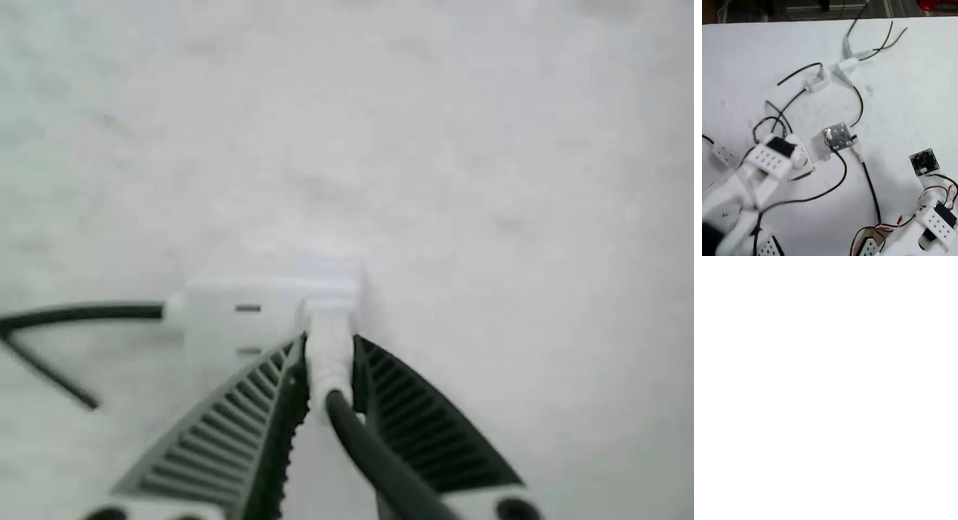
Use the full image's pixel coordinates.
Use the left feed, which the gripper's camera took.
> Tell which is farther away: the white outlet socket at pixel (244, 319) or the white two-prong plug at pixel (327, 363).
The white outlet socket is more distant.
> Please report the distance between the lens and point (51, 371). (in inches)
Approximately 7.2 inches.
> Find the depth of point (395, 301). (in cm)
15.5 centimetres, roughly.
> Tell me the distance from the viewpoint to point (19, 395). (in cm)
Around 18.7 centimetres.
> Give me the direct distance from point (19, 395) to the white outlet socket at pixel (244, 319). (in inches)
Around 4.2 inches, point to point.
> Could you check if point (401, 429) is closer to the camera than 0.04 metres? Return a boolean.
False
